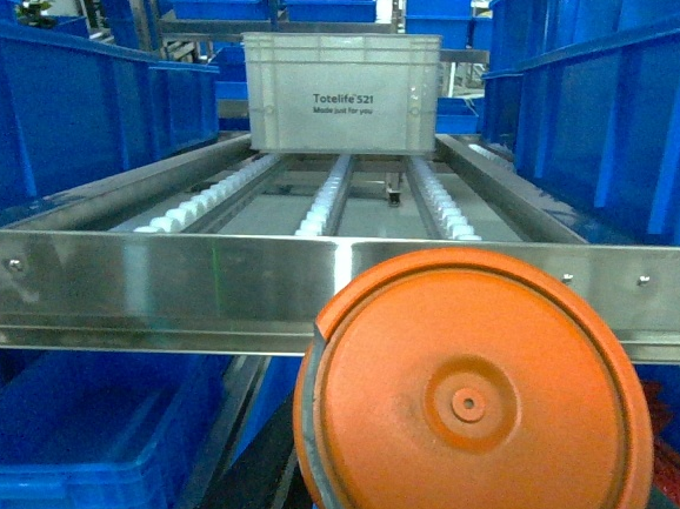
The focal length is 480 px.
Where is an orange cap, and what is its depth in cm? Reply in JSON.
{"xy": [472, 416], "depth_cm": 6.4}
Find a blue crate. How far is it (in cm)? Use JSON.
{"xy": [48, 484], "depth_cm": 63.0}
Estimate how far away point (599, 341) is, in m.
0.065
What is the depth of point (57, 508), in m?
0.646
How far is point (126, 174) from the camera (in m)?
0.583
